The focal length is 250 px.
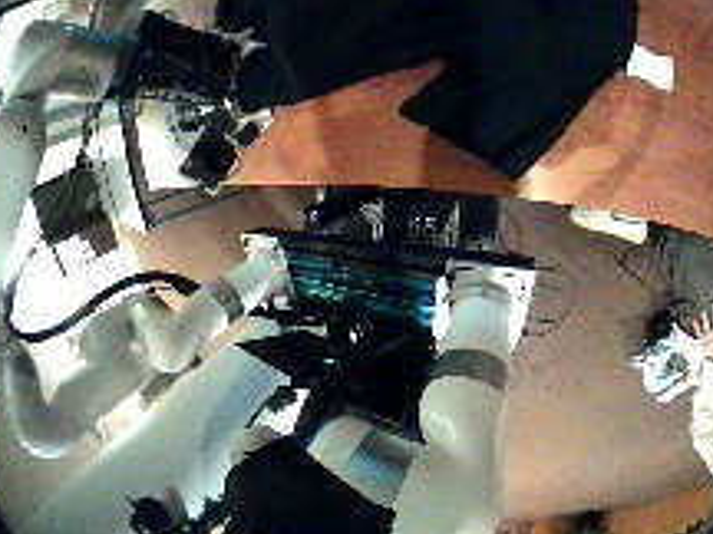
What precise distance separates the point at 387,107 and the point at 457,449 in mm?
342

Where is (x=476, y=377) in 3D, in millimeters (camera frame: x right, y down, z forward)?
(118, 112, 222)

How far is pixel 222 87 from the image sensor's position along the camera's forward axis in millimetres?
233

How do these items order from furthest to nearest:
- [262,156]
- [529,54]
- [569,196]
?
1. [262,156]
2. [569,196]
3. [529,54]

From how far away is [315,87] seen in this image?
0.858 feet

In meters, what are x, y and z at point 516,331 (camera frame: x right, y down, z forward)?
(0.248, 0.105, 0.342)

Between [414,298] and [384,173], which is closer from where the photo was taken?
[384,173]

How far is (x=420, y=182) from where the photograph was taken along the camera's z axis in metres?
0.271

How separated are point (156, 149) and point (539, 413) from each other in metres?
2.318

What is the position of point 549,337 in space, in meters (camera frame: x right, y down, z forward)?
(0.965, 0.377, 1.030)

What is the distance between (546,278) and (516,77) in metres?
1.053

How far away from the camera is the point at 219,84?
0.741 feet

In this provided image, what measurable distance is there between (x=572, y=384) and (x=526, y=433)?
64.8cm

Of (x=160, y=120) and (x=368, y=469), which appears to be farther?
(x=160, y=120)

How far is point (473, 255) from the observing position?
347 millimetres

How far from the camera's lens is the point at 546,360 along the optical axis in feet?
3.572

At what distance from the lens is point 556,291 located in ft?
3.039

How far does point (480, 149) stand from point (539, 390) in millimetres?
1627

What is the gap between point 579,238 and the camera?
2.576 feet

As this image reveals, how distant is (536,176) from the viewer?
204 millimetres

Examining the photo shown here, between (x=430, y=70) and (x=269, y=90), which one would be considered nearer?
(x=430, y=70)

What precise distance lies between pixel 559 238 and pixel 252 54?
115.6cm

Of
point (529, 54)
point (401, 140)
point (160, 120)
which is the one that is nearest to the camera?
point (529, 54)
